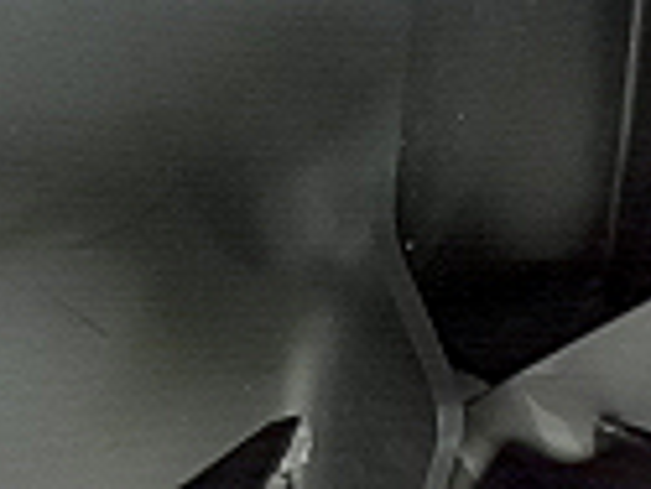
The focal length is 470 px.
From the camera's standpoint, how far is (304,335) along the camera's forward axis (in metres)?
0.16

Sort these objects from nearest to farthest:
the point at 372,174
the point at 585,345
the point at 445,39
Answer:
the point at 585,345 → the point at 372,174 → the point at 445,39

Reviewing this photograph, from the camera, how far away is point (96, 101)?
4.61 inches

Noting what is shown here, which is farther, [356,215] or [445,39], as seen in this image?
[445,39]

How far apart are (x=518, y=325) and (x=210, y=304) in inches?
5.85

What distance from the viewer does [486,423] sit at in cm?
15.6

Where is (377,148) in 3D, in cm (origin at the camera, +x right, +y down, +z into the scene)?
(1.8, -3.2, 15.6)

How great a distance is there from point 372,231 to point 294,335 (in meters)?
0.04

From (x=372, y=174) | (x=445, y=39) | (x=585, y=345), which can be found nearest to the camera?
(x=585, y=345)

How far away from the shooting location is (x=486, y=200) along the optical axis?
22.8 centimetres

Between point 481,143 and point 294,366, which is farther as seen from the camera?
point 481,143

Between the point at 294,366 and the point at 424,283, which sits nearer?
the point at 294,366

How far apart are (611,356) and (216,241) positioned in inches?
4.71

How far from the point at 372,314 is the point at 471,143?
106mm

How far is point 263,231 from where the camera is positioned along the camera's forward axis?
0.15 meters

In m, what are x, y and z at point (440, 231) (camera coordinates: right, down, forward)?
(0.055, -0.006, 0.220)

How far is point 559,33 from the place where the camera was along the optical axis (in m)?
0.23

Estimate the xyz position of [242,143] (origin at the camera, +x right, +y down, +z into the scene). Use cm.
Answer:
(-2.4, -2.9, 13.6)

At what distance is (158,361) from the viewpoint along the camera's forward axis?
142mm

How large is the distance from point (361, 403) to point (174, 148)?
0.10 metres

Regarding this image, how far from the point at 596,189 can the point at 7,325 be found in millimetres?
279

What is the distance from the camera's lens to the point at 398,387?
0.15m

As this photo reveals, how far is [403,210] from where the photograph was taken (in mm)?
207
